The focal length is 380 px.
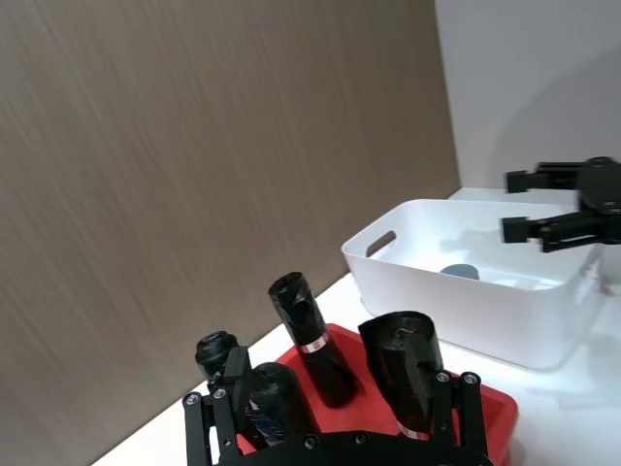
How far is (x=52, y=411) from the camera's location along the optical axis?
0.441m

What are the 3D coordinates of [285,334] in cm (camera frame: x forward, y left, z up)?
(61.3, 4.2, -17.1)

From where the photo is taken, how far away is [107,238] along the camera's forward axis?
459 mm

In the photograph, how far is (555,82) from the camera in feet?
2.345

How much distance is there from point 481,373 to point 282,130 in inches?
17.14

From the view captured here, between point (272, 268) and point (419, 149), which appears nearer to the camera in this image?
point (272, 268)

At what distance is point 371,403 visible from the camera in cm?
43.2

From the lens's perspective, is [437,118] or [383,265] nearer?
[383,265]

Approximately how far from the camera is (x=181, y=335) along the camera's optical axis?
53.3cm

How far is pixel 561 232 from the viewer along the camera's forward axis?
256 millimetres

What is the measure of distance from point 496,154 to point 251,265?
61.2cm

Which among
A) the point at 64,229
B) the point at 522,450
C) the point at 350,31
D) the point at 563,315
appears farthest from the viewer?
the point at 350,31

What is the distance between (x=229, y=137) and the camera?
54.6 cm

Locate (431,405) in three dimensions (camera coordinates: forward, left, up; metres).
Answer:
(0.152, -0.048, -0.071)

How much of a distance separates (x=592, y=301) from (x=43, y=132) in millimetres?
666

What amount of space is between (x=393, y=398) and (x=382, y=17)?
0.673 meters

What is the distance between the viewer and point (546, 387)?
407 mm

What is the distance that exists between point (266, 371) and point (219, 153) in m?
0.345

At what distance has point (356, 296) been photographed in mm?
649

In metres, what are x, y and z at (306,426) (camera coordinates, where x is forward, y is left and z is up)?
(0.286, 0.004, -0.149)

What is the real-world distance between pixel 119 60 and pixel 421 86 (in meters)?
0.591

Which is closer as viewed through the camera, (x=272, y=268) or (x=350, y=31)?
(x=272, y=268)

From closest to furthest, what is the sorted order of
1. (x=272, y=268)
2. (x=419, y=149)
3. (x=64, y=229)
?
(x=64, y=229)
(x=272, y=268)
(x=419, y=149)
